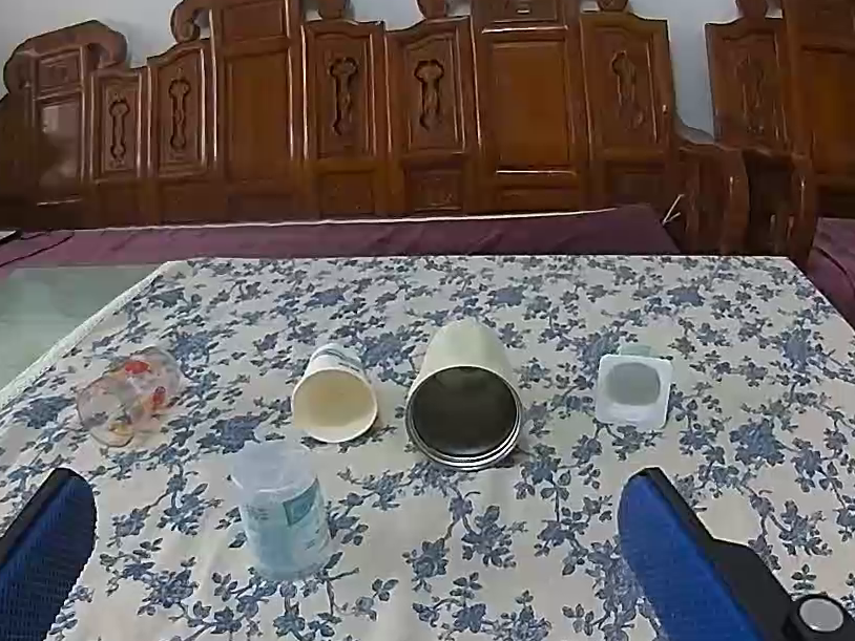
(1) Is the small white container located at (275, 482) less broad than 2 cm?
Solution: No
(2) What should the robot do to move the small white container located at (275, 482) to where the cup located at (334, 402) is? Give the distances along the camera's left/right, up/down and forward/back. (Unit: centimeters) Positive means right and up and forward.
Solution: [+3.0, +2.3, +16.2]
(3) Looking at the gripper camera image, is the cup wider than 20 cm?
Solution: No
